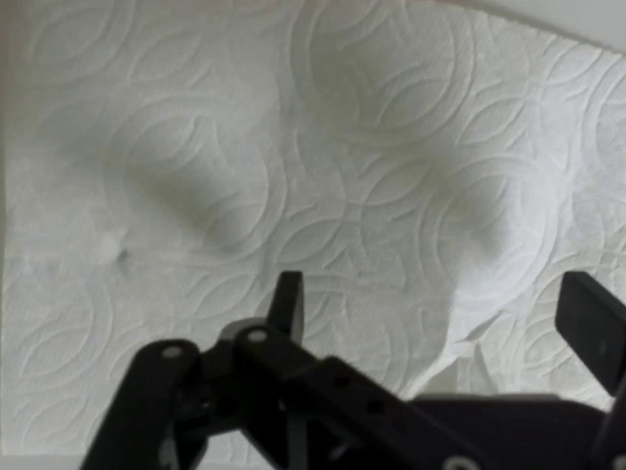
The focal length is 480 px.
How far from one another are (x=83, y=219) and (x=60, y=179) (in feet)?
0.05

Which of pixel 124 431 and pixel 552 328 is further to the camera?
pixel 552 328

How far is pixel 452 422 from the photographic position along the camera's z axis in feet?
0.29

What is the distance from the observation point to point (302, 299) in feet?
0.52

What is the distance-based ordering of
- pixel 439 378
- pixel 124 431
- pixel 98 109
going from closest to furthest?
pixel 124 431 → pixel 98 109 → pixel 439 378

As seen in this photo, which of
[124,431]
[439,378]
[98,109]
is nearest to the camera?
[124,431]

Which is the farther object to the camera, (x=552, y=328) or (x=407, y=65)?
(x=552, y=328)

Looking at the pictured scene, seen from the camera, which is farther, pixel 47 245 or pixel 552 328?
pixel 552 328

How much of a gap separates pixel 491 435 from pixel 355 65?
0.386ft

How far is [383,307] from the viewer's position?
0.564ft

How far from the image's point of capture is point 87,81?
0.15 m

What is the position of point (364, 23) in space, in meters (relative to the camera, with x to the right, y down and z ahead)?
(0.017, -0.068, 0.154)

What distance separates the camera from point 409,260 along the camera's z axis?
0.17m

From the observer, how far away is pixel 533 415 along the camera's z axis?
0.09 meters

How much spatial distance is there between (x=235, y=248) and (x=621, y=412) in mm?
123

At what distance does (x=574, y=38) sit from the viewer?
0.16 m

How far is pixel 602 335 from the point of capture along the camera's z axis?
0.13 m

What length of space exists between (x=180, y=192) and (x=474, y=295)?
0.363ft

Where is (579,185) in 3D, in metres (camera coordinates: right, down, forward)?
(0.098, -0.018, 0.172)

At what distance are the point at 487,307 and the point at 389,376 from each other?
0.04 meters

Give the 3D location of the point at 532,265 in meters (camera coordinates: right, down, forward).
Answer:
(0.082, 0.011, 0.175)

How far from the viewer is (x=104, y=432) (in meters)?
0.09

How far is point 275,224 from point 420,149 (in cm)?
5.6
